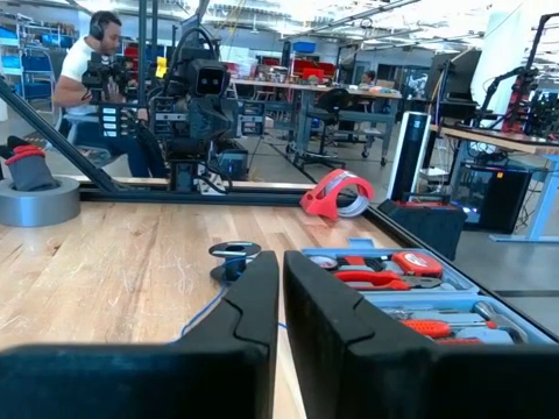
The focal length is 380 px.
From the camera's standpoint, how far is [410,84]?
17.423 feet

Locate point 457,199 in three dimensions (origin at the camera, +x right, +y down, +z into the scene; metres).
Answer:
(1.688, -0.095, 3.740)

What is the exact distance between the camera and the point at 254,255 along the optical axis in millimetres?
485

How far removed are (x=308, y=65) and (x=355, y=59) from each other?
0.659 metres

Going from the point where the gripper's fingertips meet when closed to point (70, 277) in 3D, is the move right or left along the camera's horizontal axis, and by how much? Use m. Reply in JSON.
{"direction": "left", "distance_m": 0.262}

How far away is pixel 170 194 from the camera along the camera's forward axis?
0.745 m

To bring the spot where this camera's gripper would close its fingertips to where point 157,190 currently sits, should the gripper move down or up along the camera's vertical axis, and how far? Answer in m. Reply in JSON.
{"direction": "up", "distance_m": 0.060}

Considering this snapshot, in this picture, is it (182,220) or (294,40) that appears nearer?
(182,220)

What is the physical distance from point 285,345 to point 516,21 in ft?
15.789

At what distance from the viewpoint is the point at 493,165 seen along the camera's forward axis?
11.441ft

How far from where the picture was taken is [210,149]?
0.739m

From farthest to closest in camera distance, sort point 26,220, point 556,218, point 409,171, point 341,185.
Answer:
point 556,218 → point 409,171 → point 341,185 → point 26,220

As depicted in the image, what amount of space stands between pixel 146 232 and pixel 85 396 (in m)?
0.599

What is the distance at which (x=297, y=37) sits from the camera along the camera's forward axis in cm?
516.2

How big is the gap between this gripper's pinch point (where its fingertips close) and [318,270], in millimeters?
21

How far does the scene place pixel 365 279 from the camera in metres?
0.488

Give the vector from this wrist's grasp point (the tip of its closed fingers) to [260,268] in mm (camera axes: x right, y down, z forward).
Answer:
(-5, -4, -18)

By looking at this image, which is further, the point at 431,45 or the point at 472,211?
the point at 431,45

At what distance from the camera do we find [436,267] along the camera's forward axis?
0.529m

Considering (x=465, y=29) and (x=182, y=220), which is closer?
(x=182, y=220)

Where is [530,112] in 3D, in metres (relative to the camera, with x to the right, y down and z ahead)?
(2.249, -0.878, 3.562)

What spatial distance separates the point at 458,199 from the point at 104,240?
3737 mm

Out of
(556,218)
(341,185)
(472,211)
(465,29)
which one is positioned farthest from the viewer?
(465,29)

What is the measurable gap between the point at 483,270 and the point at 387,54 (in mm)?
3650

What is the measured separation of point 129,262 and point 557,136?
3.883 m

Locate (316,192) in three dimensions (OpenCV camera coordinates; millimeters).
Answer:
(72, -34, 770)

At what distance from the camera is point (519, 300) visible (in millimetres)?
2335
